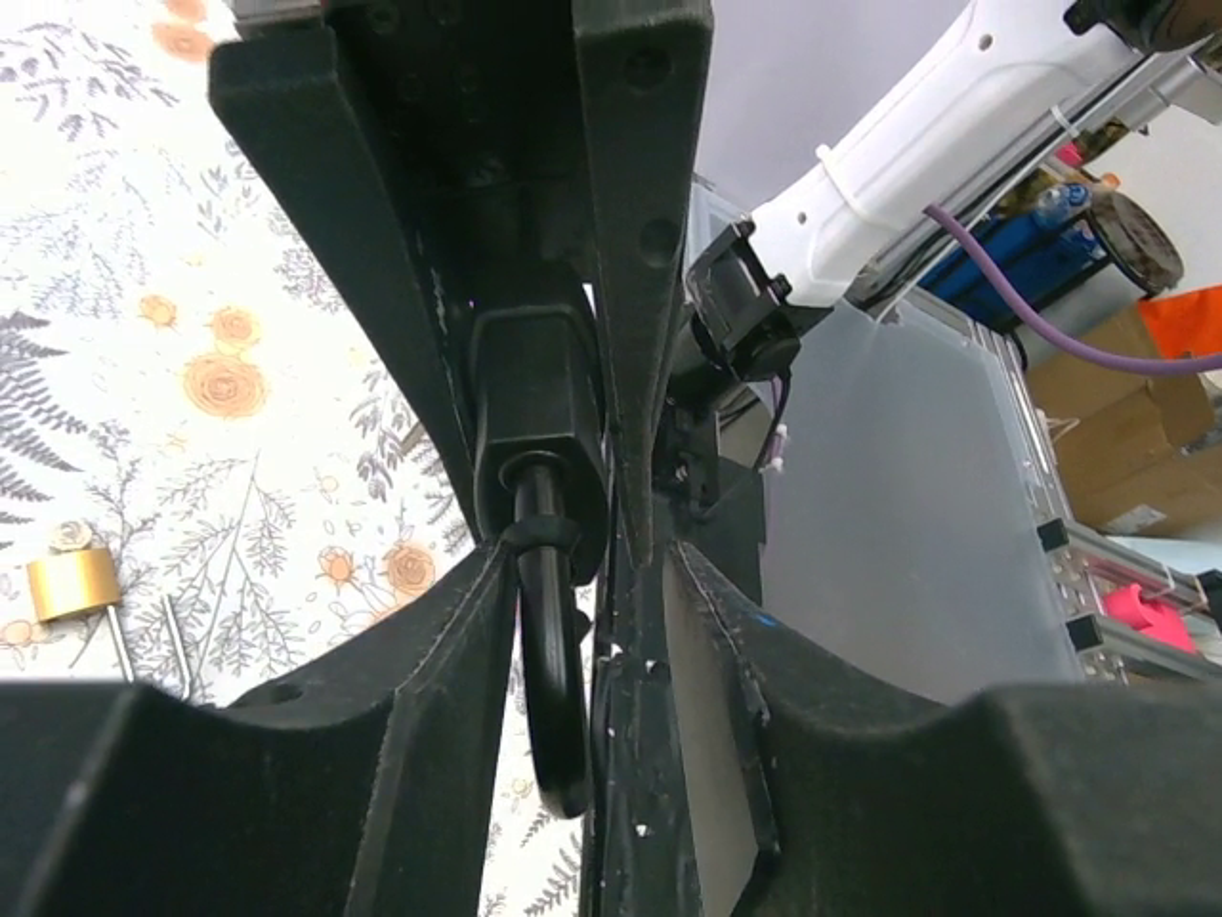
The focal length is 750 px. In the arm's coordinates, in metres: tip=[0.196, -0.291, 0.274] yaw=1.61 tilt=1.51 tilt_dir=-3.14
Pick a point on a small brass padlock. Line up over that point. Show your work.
Small brass padlock: at (69, 585)
Going straight down, the gripper lands at: (589, 556)
Gap right in the picture: about -0.120 m
Gap up in the picture: about 0.068 m, ignoring height (the point only appears below the landing spot because of the viewpoint)
Picture right, in the arm's axes = (cos(yaw), sin(yaw)) = (cos(1.61), sin(1.61)) = (-0.039, 0.999)
Picture up, in the arm's axes = (-sin(yaw), cos(yaw)) = (-0.999, -0.039)
Move = gap right * picture right + gap up * picture up = -0.120 * (-0.039, 0.999) + 0.068 * (-0.999, -0.039) = (-0.063, -0.123) m
Goal = tip + move = (0.196, -0.291) + (-0.063, -0.123) = (0.133, -0.414) m
Distance to move = sqrt((-0.063)^2 + (-0.123)^2) = 0.138 m
Lined up before moving (within 0.02 m)? 0.138 >= 0.02, so no
